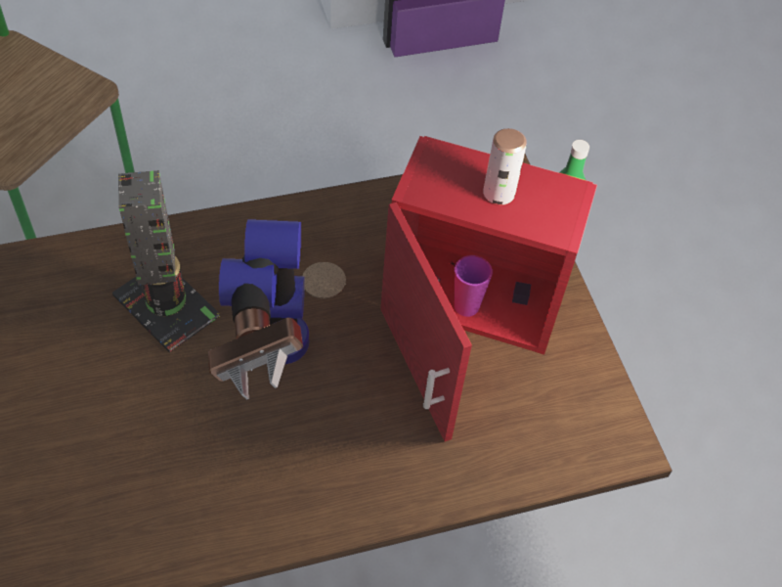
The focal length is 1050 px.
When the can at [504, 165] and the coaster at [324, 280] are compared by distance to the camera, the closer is the can.
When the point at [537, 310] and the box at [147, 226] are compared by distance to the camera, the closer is the box at [147, 226].
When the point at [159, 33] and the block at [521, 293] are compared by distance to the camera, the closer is the block at [521, 293].
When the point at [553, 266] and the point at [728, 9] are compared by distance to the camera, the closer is the point at [553, 266].
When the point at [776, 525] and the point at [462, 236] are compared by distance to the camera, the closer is the point at [462, 236].
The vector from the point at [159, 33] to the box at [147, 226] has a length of 2.1 m.
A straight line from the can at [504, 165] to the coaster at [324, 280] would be 0.5 m long.
